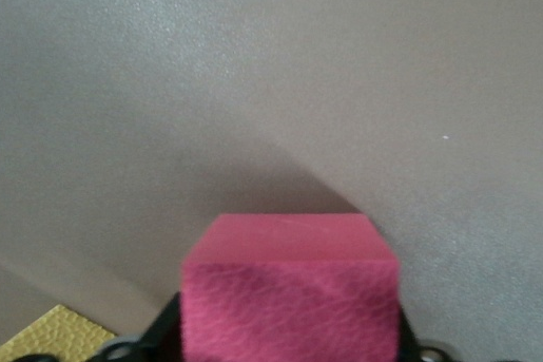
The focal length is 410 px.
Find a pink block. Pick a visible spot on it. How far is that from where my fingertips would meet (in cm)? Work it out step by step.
Where the fingertips would meet: pixel (286, 323), depth: about 16.4 cm
Pink block: pixel (289, 301), depth: about 10.6 cm
Ahead = object depth - fingertip depth = 10.6 - 16.4 = -5.8 cm
Right of the fingertips: about 0.4 cm
Down from the fingertips: about -2.8 cm
Straight-line distance = sqrt(ahead^2 + right^2 + down^2) = sqrt((-5.8)^2 + 0.4^2 + (-2.8)^2) = 6.5 cm
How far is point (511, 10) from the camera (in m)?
0.165
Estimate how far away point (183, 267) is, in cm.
10.4
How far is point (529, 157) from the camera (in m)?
0.171
